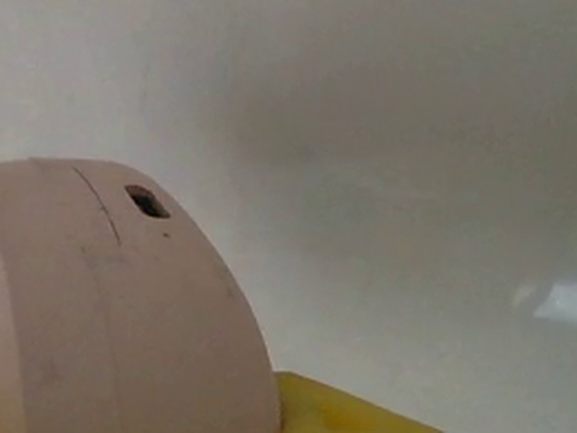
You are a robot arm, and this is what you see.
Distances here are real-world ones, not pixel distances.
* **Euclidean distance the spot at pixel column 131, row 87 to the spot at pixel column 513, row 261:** 6.4 cm
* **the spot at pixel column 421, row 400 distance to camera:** 12.9 cm
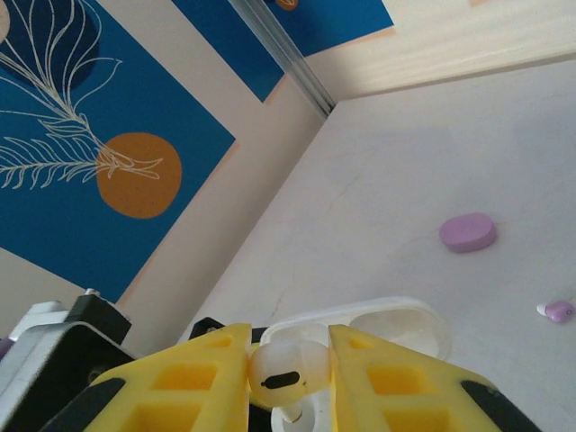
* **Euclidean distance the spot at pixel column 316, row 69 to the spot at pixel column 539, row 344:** 70.9 cm
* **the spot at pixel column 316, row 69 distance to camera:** 83.3 cm
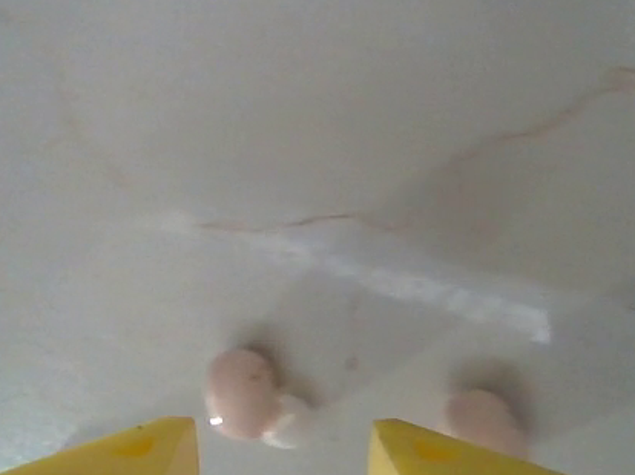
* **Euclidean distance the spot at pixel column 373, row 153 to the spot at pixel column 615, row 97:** 4.1 cm
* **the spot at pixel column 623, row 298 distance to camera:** 11.2 cm
